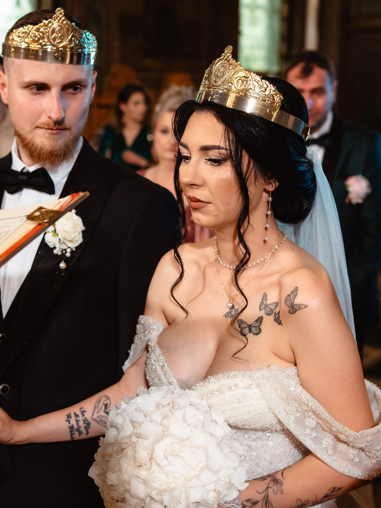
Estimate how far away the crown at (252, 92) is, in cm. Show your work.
Opposite edges: (199, 88), (309, 126)
Actual size ≈ 18.8 cm
Apparent size = √((309 - 199)² + (126 - 88)²) = 116 px
Focal length ≈ 740 px
Distance = focal length · actual size / apparent size = 740 · 18.8 / 116 = 119.9 cm
